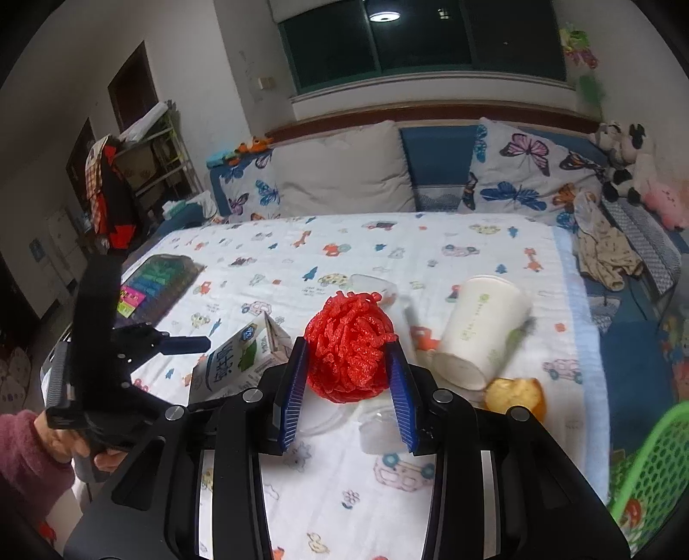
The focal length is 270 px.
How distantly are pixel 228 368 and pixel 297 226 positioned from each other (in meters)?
0.363

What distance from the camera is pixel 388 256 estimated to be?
373 millimetres

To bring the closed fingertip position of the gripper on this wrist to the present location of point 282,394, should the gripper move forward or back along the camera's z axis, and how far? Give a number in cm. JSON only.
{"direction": "back", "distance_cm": 5.3}

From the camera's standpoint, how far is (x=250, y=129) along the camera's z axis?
1.352 metres

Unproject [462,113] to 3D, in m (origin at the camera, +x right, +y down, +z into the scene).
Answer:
(0.581, -0.824, 1.051)

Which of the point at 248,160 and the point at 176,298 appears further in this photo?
the point at 248,160

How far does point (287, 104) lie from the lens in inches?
64.99

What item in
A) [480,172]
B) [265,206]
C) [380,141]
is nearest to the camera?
[480,172]

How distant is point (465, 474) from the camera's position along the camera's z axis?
4.4 cm

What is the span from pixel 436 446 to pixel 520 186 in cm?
102.5

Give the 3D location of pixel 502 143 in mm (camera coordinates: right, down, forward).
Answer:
(585, -504, 780)

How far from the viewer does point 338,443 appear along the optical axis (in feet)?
0.619

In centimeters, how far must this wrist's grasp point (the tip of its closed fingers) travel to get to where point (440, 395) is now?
6.2

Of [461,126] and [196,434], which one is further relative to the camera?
[461,126]

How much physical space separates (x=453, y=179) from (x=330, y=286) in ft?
2.968

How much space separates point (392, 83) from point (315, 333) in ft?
5.993

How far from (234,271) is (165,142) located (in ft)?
6.355

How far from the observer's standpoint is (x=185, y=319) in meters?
0.369

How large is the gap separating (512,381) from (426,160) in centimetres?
103.6

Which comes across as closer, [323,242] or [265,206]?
[323,242]

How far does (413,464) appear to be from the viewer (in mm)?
161

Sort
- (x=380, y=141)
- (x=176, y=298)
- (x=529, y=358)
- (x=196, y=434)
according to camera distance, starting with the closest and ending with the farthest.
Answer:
(x=196, y=434)
(x=529, y=358)
(x=176, y=298)
(x=380, y=141)

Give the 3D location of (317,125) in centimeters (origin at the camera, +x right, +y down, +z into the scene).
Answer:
(-17.0, -88.5, 136.0)

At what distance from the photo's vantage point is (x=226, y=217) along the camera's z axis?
148.1 cm

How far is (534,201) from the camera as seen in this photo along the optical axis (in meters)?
0.760

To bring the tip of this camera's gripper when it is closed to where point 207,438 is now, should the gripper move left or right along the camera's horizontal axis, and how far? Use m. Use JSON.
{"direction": "left", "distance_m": 0.043}

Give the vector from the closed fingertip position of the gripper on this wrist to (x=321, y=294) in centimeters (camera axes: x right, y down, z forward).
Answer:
(-3.3, -1.5, 21.0)
